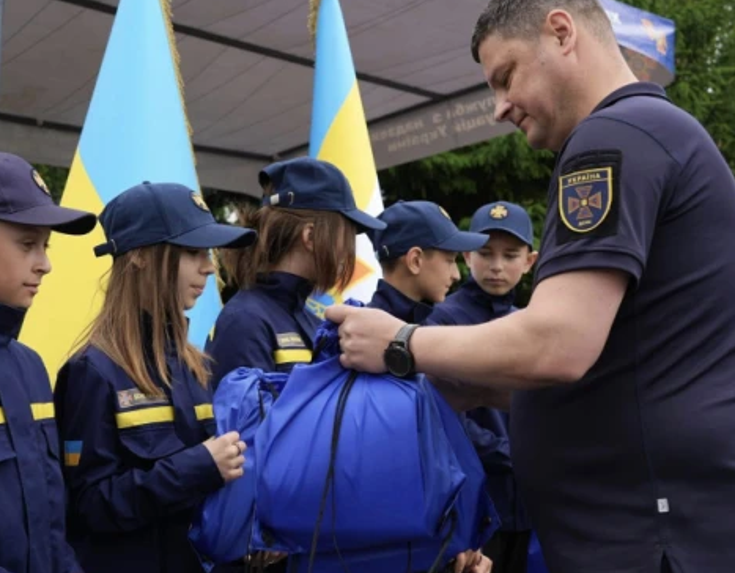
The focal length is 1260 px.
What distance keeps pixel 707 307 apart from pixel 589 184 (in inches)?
11.4

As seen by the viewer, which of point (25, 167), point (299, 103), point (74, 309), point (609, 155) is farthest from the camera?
point (299, 103)

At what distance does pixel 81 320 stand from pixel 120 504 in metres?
1.76

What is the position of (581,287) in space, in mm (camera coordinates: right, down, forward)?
(346, 1, 2056)

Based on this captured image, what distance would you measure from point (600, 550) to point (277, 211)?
6.08 feet

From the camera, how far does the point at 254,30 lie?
8202 millimetres

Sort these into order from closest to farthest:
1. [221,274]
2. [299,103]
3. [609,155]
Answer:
[609,155] → [221,274] → [299,103]

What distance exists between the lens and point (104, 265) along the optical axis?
4.51m

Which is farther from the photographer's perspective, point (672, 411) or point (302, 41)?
point (302, 41)

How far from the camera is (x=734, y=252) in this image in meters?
2.19

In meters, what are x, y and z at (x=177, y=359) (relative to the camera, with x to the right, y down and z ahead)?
(-0.47, 0.18, 3.09)

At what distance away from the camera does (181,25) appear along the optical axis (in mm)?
8051

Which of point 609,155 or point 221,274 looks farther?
point 221,274

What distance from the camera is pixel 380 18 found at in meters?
7.83

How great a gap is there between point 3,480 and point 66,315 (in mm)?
1993

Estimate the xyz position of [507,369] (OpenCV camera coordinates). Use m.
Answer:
(0.23, 0.14, 2.10)

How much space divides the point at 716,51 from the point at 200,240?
2121cm

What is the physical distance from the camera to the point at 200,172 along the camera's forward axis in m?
10.5

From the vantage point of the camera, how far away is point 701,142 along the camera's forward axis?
221cm

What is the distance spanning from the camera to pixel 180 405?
119 inches

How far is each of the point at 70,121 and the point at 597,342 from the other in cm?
809

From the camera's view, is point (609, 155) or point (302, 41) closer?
point (609, 155)

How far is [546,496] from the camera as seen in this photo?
2.24m
